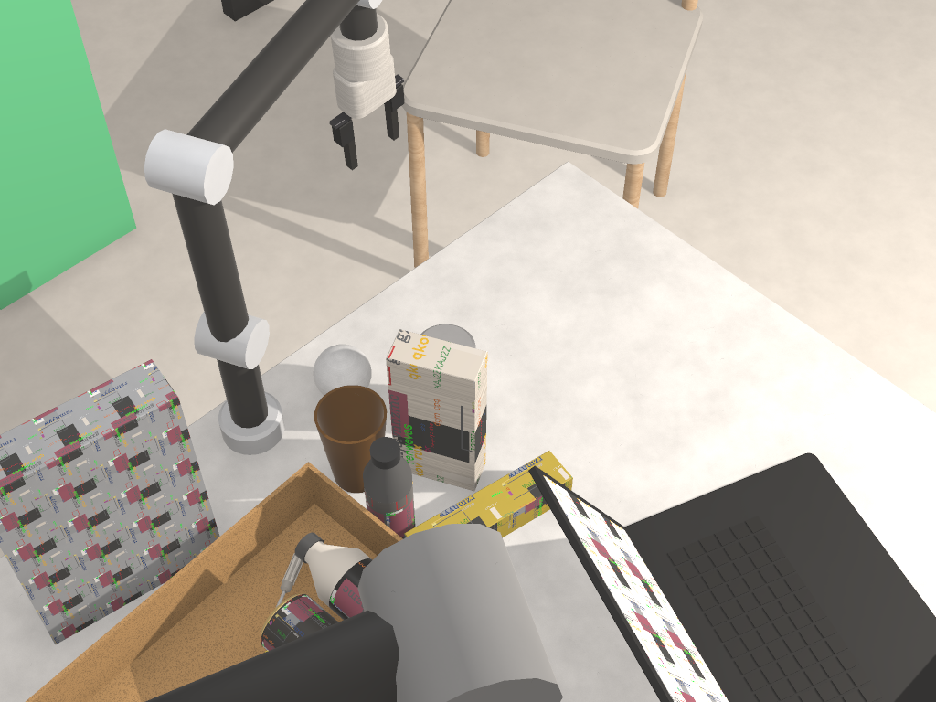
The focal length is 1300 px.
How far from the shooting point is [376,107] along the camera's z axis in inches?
59.44

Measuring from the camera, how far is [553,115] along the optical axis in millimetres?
2118

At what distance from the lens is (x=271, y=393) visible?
1513 mm

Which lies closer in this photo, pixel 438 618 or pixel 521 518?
pixel 438 618

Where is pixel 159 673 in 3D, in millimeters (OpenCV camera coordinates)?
(-307, 321, 1294)

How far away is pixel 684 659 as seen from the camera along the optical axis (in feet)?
3.970

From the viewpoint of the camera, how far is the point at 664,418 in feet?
4.889

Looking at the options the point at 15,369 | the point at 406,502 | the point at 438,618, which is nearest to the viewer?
the point at 438,618

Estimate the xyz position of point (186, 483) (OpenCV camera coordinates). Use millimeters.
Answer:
(-274, 129, 1265)

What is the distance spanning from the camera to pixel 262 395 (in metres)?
1.419

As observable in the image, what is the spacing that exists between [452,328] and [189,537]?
13.92 inches

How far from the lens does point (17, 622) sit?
133.3cm

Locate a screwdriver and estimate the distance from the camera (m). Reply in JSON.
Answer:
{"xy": [290, 577], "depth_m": 1.347}

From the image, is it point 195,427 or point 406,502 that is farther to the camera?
point 195,427

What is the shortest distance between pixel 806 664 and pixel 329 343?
25.75 inches

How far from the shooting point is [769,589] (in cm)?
134.1

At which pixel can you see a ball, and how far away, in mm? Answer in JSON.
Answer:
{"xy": [341, 368], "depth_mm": 1456}

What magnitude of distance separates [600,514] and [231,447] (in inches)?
16.72

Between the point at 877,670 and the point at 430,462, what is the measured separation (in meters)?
0.502
